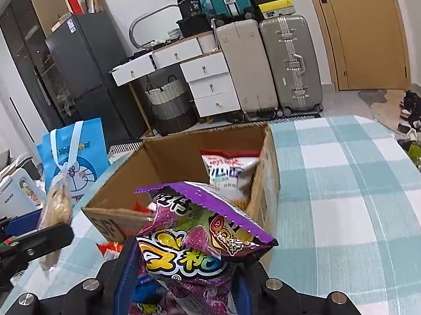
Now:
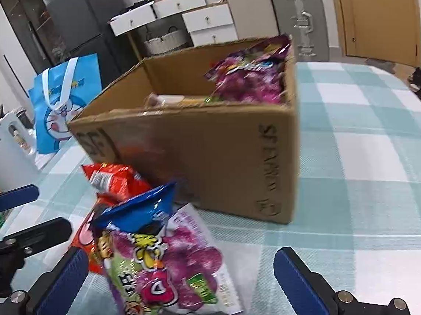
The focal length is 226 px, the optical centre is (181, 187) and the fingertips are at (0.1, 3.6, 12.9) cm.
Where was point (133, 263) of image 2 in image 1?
out of view
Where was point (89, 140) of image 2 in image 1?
[102, 225]
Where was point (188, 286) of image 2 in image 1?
out of view
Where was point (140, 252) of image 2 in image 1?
out of view
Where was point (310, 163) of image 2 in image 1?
[286, 235]
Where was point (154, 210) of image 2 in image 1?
[156, 286]
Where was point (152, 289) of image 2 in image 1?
out of view
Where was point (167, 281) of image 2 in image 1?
out of view
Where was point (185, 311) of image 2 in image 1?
out of view
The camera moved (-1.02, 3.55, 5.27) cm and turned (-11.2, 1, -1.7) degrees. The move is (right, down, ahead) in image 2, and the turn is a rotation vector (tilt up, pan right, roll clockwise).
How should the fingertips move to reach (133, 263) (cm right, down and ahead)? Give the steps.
Same point in image 1: out of view, so can't triangulate
Depth ≈ 13.7 cm
Right of the camera ≈ -3.1 cm
Down from the camera ≈ 4.9 cm
From the fingertips = (right, down, depth) − fingertips = (-3.1, 4.9, 13.7) − (0.1, 3.6, 12.9) = (-3.2, 1.3, 0.8) cm
Is that point where the fingertips would close? maybe
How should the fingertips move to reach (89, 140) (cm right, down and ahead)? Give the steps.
Same point in image 1: (102, 225)
Lens distortion: too large to triangulate
Depth ≈ 19.6 cm
Right of the camera ≈ -8.5 cm
Down from the camera ≈ -4.4 cm
From the fingertips = (right, down, depth) − fingertips = (-8.5, -4.4, 19.6) − (0.1, 3.6, 12.9) = (-8.6, -8.0, 6.7) cm
Is that point where the fingertips would close? no
